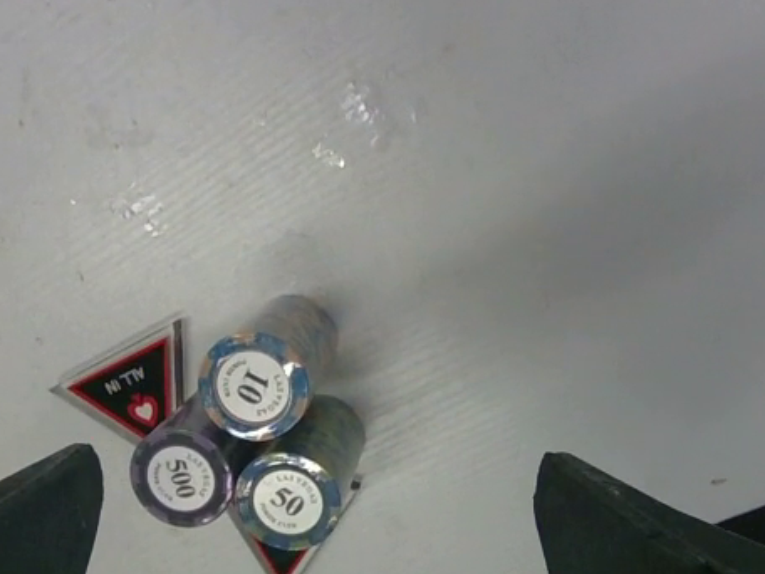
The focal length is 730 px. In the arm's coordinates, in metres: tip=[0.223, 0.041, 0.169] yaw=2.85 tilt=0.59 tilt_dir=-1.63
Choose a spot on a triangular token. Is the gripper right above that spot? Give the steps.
Triangular token: pixel (124, 386)
Going straight down, the gripper lands at: (380, 295)
Offset right in the picture: about -0.115 m
Offset up in the picture: about -0.045 m
Picture right, in the arm's axes = (cos(yaw), sin(yaw)) = (cos(2.85), sin(2.85)) = (-0.958, 0.287)
Picture up, in the arm's axes = (-sin(yaw), cos(yaw)) = (-0.287, -0.958)
Move = offset right * picture right + offset up * picture up = -0.115 * (-0.958, 0.287) + (-0.045) * (-0.287, -0.958) = (0.123, 0.010) m
New position = tip + move = (0.223, 0.041) + (0.123, 0.010) = (0.346, 0.051) m
Length of the move = sqrt(0.123^2 + 0.010^2) = 0.123 m
Lined up (within 0.02 m)? 0.123 >= 0.02, so no
